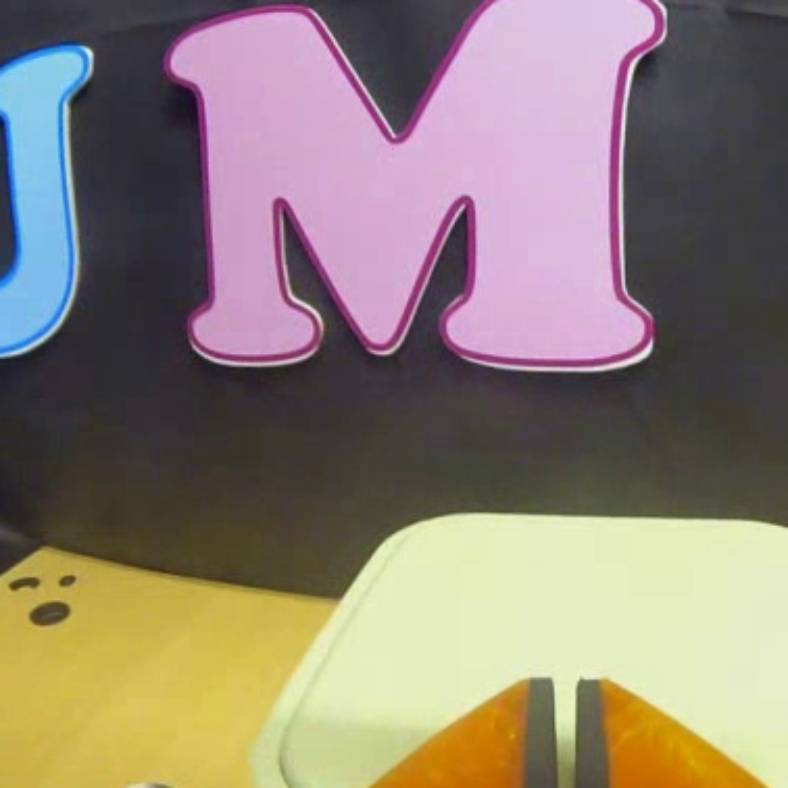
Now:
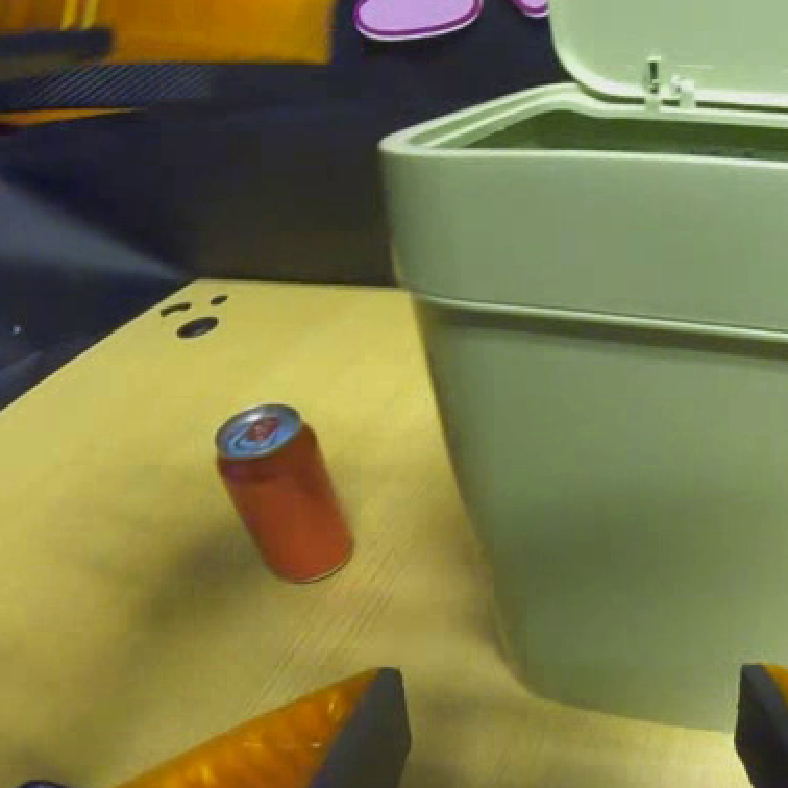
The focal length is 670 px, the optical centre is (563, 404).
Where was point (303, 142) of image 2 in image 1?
[139, 443]
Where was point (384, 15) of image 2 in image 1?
[219, 335]
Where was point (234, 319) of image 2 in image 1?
[87, 609]
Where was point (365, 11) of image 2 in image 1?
[199, 326]
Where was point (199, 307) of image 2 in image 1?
[48, 586]
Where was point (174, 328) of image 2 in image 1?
[26, 609]
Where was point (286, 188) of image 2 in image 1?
[126, 485]
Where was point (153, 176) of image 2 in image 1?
out of view
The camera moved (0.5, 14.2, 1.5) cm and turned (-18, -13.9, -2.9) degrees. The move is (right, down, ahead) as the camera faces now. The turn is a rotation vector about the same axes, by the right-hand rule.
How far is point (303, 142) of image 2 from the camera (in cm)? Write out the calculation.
Same point in image 1: (139, 443)
Lens distortion: too large to triangulate
Depth by eye ~ 58.7 cm
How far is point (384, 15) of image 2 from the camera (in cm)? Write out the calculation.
Same point in image 1: (219, 335)
Lens distortion: too large to triangulate
Depth by eye ~ 45.8 cm
